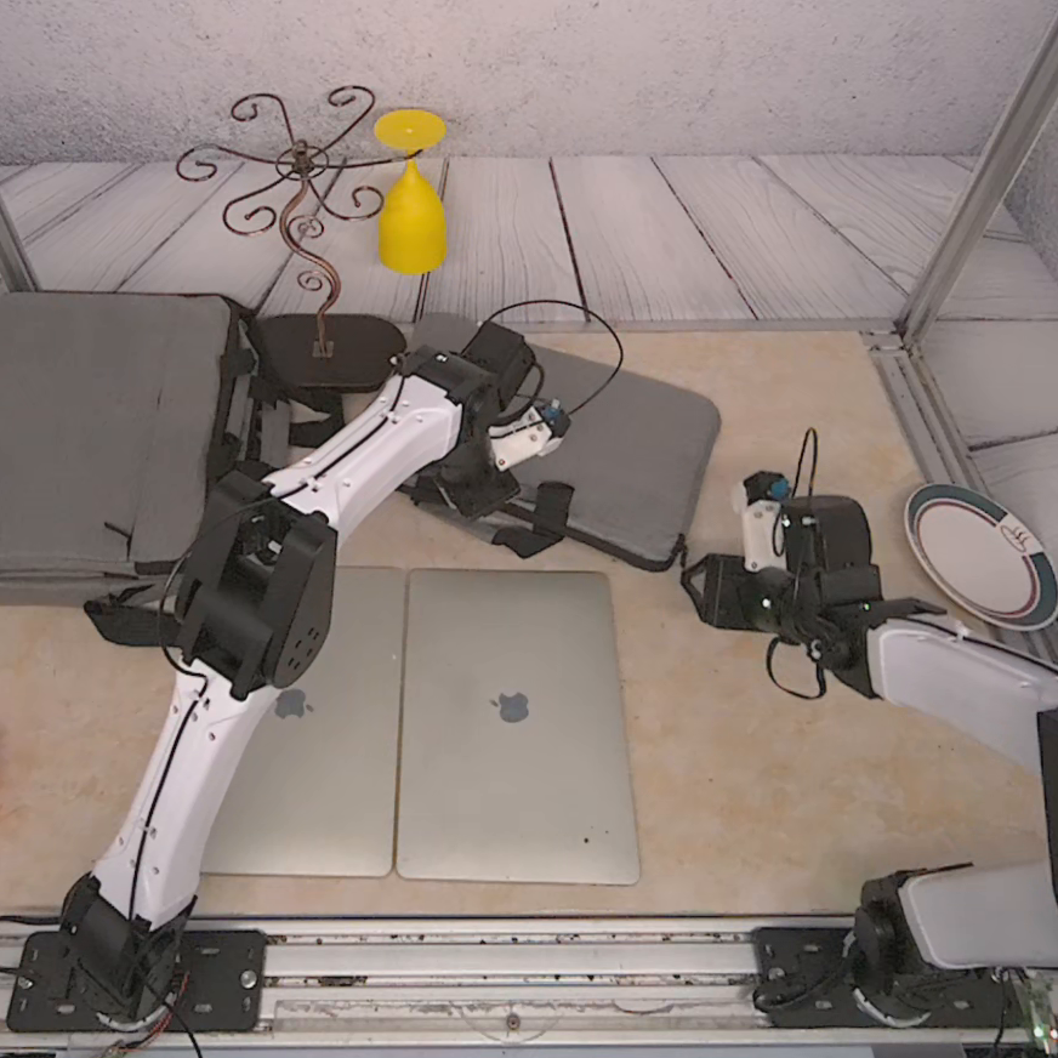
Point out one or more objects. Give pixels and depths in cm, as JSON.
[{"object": "silver apple laptop", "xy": [293, 790], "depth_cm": 108.8}, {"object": "grey zippered laptop bag", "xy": [83, 443], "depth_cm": 101.4}, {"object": "copper wire jewelry stand", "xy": [320, 350], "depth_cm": 118.8}, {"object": "front aluminium rail", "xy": [643, 979], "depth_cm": 75.8}, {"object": "white plate green red rim", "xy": [983, 557], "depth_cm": 102.2}]
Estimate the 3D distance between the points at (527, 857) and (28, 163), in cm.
92.1
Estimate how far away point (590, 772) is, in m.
0.847
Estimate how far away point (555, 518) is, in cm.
95.0
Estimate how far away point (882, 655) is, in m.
0.638
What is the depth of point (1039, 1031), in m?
0.720
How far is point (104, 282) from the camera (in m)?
1.217
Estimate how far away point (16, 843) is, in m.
0.824
